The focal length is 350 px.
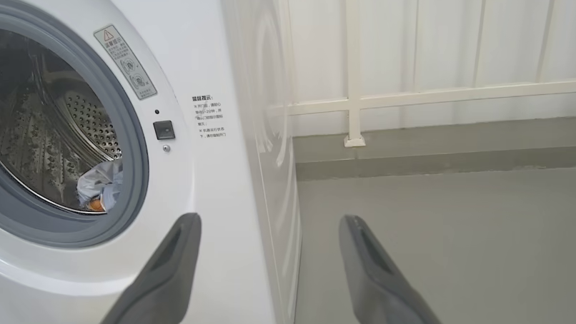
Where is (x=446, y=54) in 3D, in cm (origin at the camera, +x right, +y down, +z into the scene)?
(47.9, -32.8, 110.4)

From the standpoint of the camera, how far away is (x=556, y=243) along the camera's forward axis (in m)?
0.793

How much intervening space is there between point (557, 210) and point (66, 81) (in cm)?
117.7

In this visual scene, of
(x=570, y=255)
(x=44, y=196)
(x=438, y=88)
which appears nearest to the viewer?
(x=44, y=196)

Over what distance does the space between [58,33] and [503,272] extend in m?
0.852

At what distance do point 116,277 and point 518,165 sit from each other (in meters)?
1.214

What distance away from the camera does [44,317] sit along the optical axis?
1.687 ft

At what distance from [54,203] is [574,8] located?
1.383 m

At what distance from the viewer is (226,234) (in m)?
0.412

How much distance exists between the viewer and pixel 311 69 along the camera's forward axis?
1.123m

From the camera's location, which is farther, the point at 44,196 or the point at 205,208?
the point at 44,196

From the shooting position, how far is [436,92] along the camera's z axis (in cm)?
112.9

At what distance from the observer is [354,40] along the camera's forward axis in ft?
3.418

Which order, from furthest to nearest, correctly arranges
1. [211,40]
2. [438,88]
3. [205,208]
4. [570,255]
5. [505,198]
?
[438,88] → [505,198] → [570,255] → [205,208] → [211,40]

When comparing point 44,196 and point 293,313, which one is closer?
point 44,196

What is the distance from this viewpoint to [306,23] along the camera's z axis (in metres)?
1.063

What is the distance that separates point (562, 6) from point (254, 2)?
3.454 ft

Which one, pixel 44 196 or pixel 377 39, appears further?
pixel 377 39

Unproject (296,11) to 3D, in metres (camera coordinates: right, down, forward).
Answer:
(0.023, -0.452, 1.050)

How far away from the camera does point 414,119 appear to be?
4.093 feet

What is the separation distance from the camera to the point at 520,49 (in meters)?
1.085

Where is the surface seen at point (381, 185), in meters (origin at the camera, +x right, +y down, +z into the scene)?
(0.284, 0.076, 1.105)

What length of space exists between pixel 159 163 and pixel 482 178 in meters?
1.023
